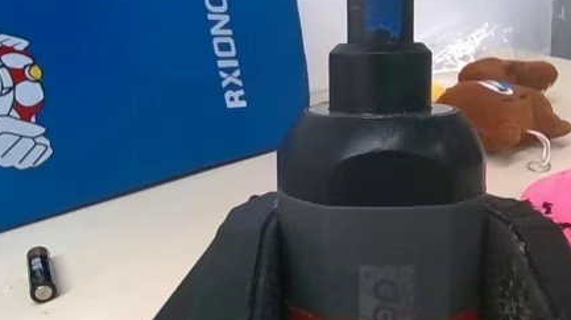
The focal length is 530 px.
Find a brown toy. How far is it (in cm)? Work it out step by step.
Location: (536, 74)
Edge pixels: (465, 66), (557, 78)
Span in the image = √((557 − 465)² + (78 − 66)²) = 93 px
True span ≈ 9.3 cm
Depth = focal length × true span ÷ span in the image = 530 × 9.3 ÷ 93 = 53.0 cm
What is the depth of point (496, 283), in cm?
8.0
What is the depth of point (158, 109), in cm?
42.3
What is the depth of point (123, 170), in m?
0.423
